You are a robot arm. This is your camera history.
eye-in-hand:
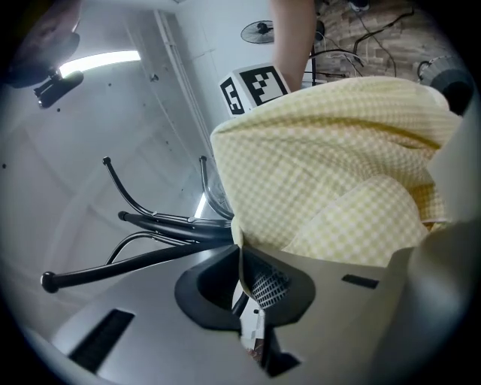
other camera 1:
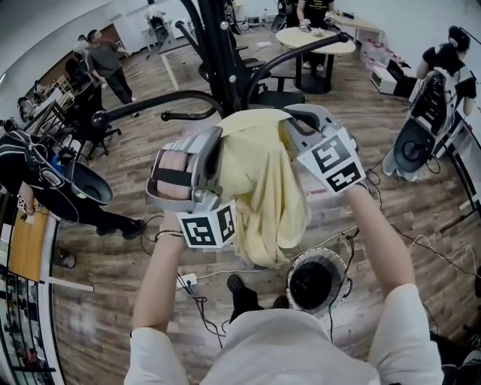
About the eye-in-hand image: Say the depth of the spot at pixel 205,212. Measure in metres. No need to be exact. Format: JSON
{"estimate_m": 3.6}
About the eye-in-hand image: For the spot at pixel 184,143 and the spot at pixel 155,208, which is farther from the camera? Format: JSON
{"estimate": "spot at pixel 184,143"}
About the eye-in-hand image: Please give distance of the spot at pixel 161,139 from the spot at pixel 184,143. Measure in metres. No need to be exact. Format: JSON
{"estimate_m": 0.6}
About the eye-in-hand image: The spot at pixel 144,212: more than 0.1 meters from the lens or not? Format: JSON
{"estimate": true}
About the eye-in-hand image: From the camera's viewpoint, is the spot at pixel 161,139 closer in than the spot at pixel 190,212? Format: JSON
{"estimate": true}
